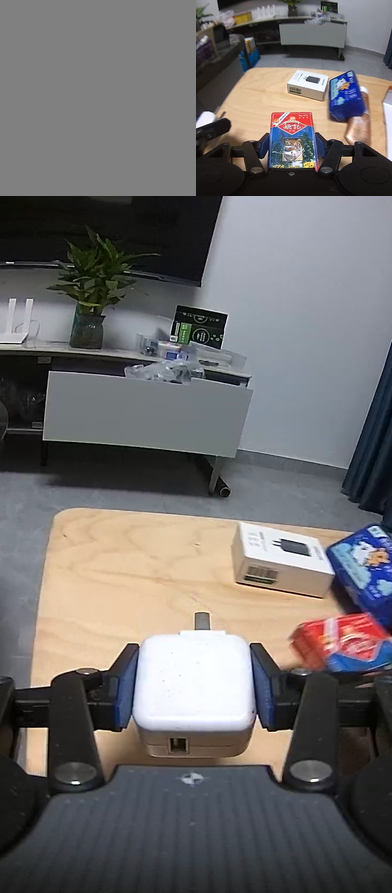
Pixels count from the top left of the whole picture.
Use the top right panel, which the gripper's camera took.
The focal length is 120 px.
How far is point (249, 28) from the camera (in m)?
1.01
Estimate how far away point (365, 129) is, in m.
0.16
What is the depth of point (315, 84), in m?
0.23
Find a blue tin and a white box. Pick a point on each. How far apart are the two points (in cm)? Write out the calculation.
Blue tin: pixel (345, 95), depth: about 17.7 cm
White box: pixel (307, 85), depth: about 22.8 cm
Difference across the image: about 6.0 cm
Depth difference = 22.8 - 17.7 = 5.1 cm
Total distance = sqrt(difference across the image^2 + depth difference^2) = sqrt(6.0^2 + 5.1^2) = 7.9 cm
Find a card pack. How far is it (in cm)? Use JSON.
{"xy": [292, 141], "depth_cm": 12.5}
